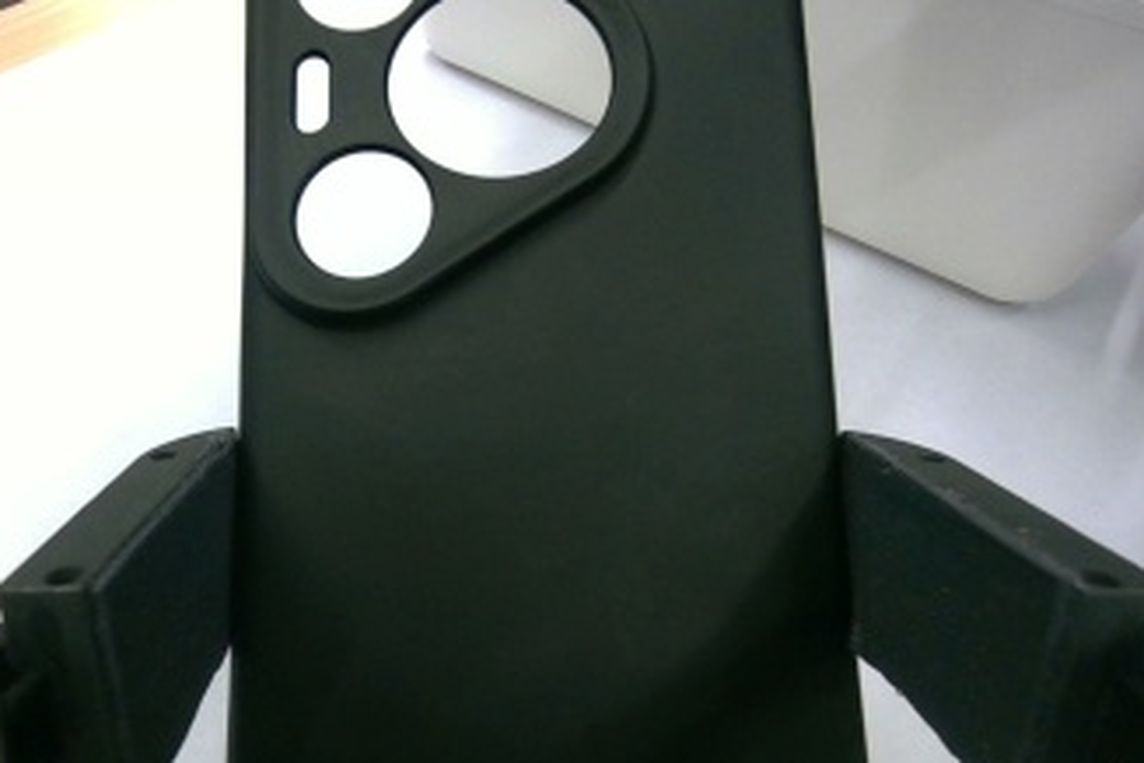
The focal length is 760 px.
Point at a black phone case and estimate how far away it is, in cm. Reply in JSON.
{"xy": [540, 659], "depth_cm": 8.5}
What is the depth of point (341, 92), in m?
0.092
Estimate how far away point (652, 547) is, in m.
0.086
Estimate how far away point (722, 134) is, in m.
0.089
